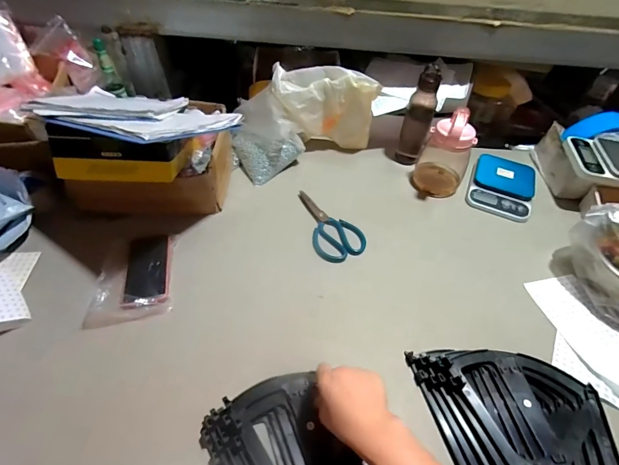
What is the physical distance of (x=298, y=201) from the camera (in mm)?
837

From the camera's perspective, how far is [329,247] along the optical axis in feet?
2.439

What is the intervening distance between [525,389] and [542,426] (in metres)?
0.051

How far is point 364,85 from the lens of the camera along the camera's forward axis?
843mm

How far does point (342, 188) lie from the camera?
896mm

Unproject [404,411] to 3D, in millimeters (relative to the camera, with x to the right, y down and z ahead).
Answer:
(149, 279, 551)

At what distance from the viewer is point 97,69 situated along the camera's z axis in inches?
34.27

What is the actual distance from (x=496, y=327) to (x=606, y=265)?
0.235 m

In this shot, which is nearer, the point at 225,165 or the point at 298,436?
the point at 298,436

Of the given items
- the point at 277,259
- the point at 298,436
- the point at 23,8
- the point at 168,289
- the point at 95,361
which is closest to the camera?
the point at 298,436

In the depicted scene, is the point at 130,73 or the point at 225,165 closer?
the point at 225,165

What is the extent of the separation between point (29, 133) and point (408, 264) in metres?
0.833

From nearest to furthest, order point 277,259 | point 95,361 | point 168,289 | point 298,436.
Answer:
point 298,436
point 95,361
point 168,289
point 277,259

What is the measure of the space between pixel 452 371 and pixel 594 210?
44.3 cm

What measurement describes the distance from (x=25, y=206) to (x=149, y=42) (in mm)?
473

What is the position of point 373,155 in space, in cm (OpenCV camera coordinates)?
(17.8, -21.3, 97.8)

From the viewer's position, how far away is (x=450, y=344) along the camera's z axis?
613 millimetres

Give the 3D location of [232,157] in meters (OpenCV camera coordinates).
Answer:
(-0.195, -0.190, 0.896)

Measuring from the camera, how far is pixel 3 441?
1.556 feet

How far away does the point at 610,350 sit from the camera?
0.629m

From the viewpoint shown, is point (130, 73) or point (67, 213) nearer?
point (67, 213)

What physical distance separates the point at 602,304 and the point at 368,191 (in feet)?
1.710

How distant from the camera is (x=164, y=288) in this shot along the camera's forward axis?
2.103 feet
